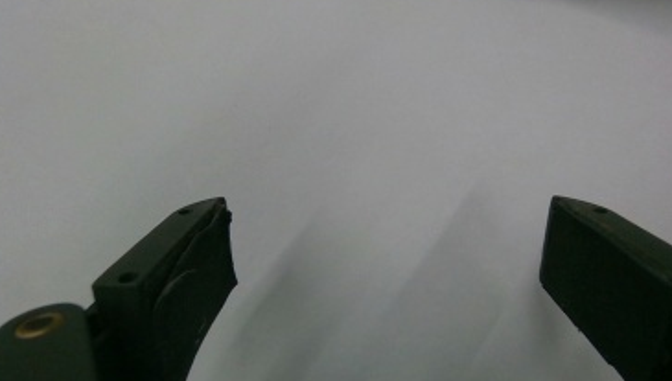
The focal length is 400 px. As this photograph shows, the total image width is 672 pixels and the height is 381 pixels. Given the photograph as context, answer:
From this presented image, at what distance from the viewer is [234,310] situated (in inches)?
4.96

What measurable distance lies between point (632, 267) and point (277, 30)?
0.153 metres

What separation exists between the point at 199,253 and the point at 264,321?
2.03 inches

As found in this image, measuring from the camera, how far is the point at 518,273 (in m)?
0.121

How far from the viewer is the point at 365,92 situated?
0.504 feet

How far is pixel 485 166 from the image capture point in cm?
13.6

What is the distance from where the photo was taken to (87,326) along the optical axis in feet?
0.206

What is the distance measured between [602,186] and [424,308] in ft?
0.237

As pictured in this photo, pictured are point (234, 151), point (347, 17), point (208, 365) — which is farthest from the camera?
point (347, 17)

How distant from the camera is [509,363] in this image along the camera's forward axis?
111mm

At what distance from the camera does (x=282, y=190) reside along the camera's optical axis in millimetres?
141

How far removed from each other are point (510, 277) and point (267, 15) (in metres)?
0.143

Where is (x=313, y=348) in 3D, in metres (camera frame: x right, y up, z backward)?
(-0.007, -0.047, -0.119)

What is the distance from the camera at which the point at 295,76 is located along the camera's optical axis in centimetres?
16.0

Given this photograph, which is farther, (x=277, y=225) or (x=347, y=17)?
(x=347, y=17)

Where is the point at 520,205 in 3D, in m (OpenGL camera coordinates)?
(0.061, -0.005, -0.129)

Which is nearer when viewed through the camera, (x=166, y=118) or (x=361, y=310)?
(x=361, y=310)

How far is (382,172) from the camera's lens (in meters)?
0.139

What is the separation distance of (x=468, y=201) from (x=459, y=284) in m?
0.028

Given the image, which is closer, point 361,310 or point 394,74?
point 361,310

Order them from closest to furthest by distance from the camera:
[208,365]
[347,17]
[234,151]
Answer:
1. [208,365]
2. [234,151]
3. [347,17]

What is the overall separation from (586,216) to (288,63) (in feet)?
0.405

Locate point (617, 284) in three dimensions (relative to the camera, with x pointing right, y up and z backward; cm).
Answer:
(5.2, -1.7, -7.1)
